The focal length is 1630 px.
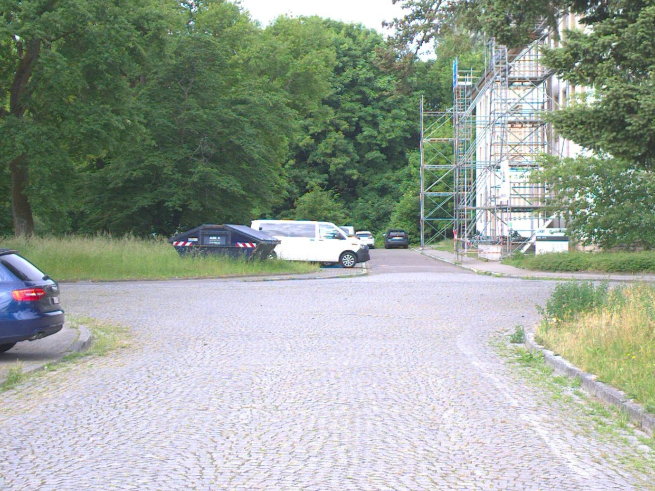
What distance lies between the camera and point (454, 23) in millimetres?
30403

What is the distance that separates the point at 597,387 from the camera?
1659 cm

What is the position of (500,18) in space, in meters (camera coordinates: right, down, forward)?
(3.51, -4.56, 32.92)

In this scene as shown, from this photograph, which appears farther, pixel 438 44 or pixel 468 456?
pixel 438 44

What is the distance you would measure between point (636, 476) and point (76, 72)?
58.4 meters

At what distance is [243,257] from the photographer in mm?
54851

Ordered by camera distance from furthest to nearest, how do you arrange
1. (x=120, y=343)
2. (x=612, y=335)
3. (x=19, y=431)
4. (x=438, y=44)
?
1. (x=438, y=44)
2. (x=120, y=343)
3. (x=612, y=335)
4. (x=19, y=431)

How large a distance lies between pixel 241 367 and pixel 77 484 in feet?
30.5

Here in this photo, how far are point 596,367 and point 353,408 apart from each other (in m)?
4.53

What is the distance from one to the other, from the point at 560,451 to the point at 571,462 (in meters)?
0.57

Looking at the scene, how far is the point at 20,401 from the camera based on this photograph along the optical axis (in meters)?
15.9

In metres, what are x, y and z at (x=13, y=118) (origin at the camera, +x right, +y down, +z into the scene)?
(-13.93, -5.58, 72.50)

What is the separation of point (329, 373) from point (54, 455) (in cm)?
698

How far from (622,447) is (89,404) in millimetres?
5179

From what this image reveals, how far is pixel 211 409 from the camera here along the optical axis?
47.0 feet

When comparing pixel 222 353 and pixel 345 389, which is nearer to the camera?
pixel 345 389

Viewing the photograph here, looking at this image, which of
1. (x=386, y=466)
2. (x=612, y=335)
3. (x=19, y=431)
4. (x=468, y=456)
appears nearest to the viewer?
(x=386, y=466)

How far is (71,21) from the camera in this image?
66.9m

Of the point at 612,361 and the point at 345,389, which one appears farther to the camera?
the point at 612,361

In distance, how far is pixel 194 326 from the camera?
27001 mm

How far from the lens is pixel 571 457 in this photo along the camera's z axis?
11.5 m

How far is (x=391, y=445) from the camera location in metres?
11.8

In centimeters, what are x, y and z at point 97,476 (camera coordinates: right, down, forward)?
(-143, 143, 1017)
